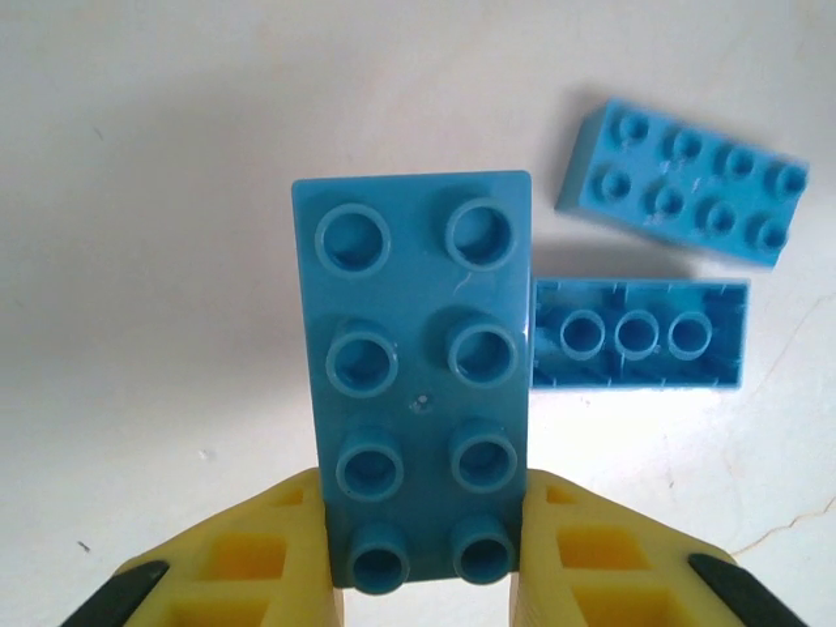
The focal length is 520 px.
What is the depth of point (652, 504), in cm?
17.6
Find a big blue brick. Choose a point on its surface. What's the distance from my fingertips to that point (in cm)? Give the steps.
Where the fingertips would meet: pixel (427, 503), depth ≈ 9.4 cm
Big blue brick: pixel (605, 333), depth ≈ 14.8 cm
Ahead = object depth − fingertip depth = 14.8 − 9.4 = 5.4 cm
Right of the fingertips ≈ 5.2 cm
Down from the fingertips ≈ -2.9 cm
Distance = √(ahead² + right² + down²) = √(5.4² + 5.2² + (-2.9)²) = 8.0 cm
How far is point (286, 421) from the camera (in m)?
0.164
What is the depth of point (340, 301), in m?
0.068
